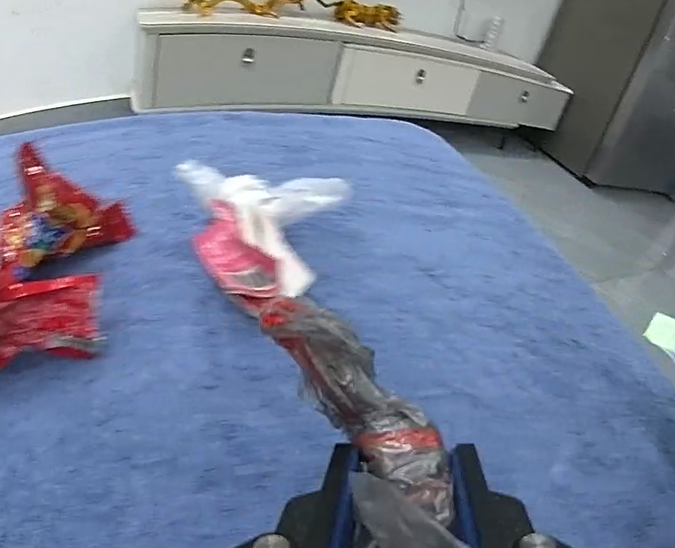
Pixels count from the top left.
range to the spot at pixel (359, 497): 9.9 cm
range to the spot at pixel (36, 472): 15.6 cm
range to the spot at pixel (94, 271): 25.3 cm
range to the spot at pixel (427, 282): 29.9 cm
range to the spot at pixel (275, 179): 36.6 cm
range to the spot at pixel (411, 313): 27.4 cm
